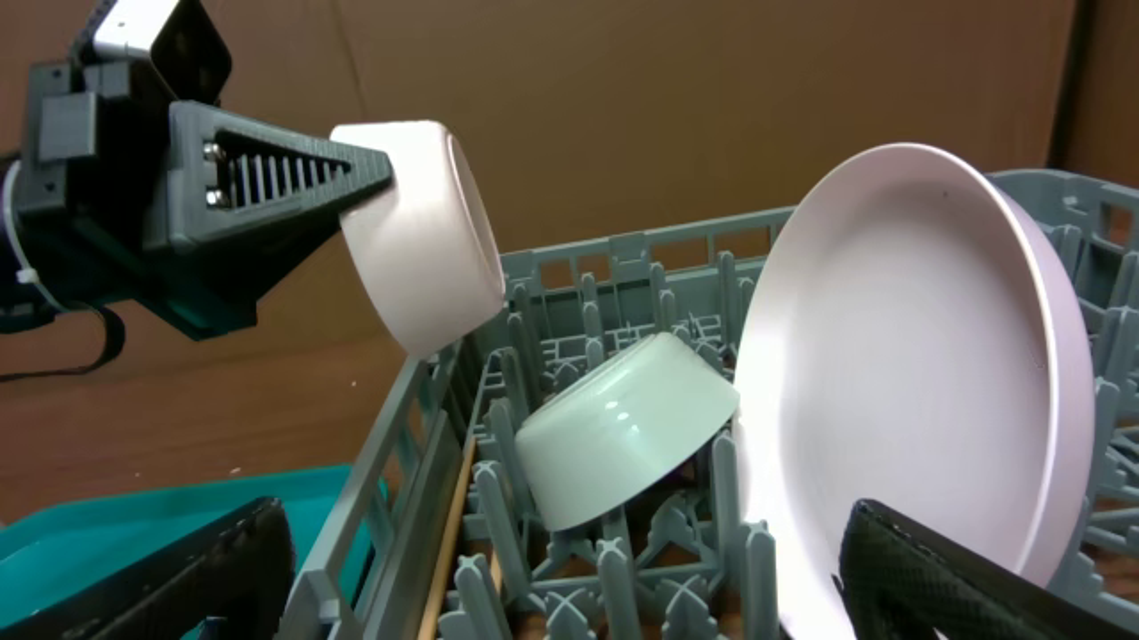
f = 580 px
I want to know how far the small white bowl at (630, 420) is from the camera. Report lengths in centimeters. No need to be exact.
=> I'd say 24 cm.
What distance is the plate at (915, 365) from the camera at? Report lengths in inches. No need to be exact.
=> Roughly 8 in.
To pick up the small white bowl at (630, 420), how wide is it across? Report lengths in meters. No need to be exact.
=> Just about 0.05 m.
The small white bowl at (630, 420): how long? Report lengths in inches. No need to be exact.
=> I make the small white bowl at (630, 420) about 4 in.
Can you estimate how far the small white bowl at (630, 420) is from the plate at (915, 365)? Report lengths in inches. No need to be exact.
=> I get 4 in.
